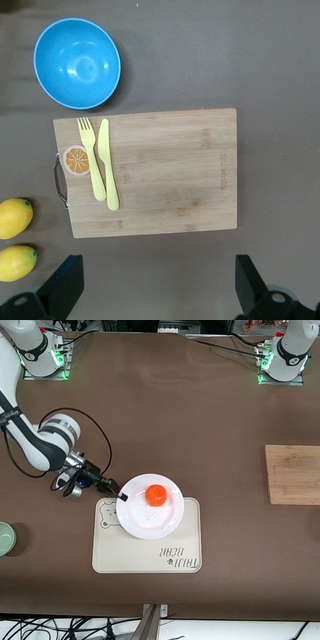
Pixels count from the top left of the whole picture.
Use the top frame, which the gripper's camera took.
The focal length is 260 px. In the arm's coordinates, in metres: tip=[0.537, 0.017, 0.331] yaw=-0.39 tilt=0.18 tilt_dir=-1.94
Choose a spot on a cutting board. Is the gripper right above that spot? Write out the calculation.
Cutting board: pixel (161, 174)
Where the gripper would land: (169, 149)
Error right in the image ≈ -0.017 m
Error up in the image ≈ -0.048 m
Image right, in the arm's axes = (cos(yaw), sin(yaw)) = (cos(-0.39), sin(-0.39)) = (0.925, -0.380)
Image up, in the arm's axes = (-sin(yaw), cos(yaw)) = (0.380, 0.925)
Move = error right * image right + error up * image up = -0.017 * (0.925, -0.380) + (-0.048) * (0.380, 0.925) = (-0.034, -0.038) m
Goal = tip + move = (0.537, 0.017) + (-0.034, -0.038) = (0.503, -0.021) m
Distance to move = sqrt((-0.034)^2 + (-0.038)^2) = 0.051 m
Lined up (within 0.02 m)? 0.051 >= 0.02, so no
